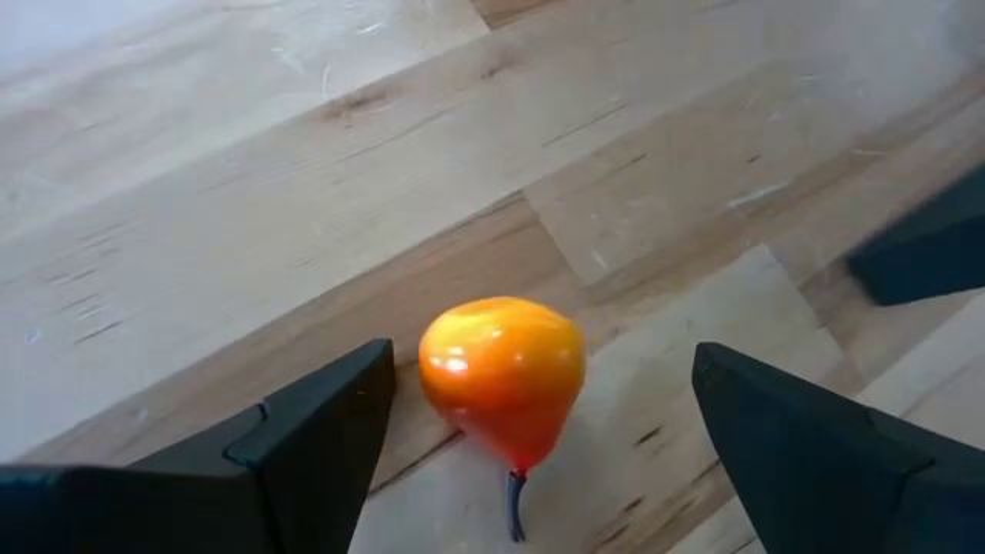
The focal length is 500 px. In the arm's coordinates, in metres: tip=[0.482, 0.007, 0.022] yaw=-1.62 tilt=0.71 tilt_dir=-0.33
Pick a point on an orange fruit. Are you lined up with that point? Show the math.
Orange fruit: pixel (504, 374)
Going straight down, the gripper lands at: (541, 368)
Offset right in the picture ~ -0.013 m
Offset up in the picture ~ -0.005 m
Picture right, in the arm's axes = (cos(yaw), sin(yaw)) = (cos(-1.62), sin(-1.62)) = (-0.049, -0.999)
Picture up, in the arm's axes = (-sin(yaw), cos(yaw)) = (0.999, -0.049)
Move = offset right * picture right + offset up * picture up = -0.013 * (-0.049, -0.999) + (-0.005) * (0.999, -0.049) = (-0.004, 0.013) m
New position = tip + move = (0.482, 0.007) + (-0.004, 0.013) = (0.478, 0.020) m
Distance to move = sqrt((-0.004)**2 + 0.013**2) = 0.014 m
Lined up (within 0.02 m)? 0.014 < 0.02, so yes
